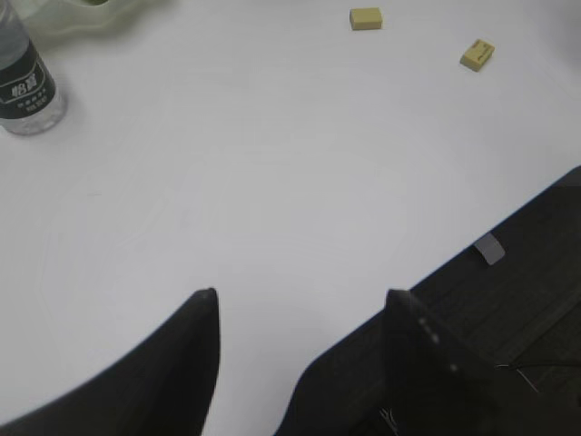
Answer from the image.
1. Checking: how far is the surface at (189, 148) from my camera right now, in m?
Depth: 0.400 m.
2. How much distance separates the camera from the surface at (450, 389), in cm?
I'd say 7.4 cm.
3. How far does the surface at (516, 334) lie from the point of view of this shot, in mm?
Roughly 1014 mm from the viewpoint.
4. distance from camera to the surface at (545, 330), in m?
Its depth is about 1.022 m.
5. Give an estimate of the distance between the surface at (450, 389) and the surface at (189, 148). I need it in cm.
Around 35.5 cm, point to point.
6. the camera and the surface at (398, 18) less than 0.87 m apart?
yes
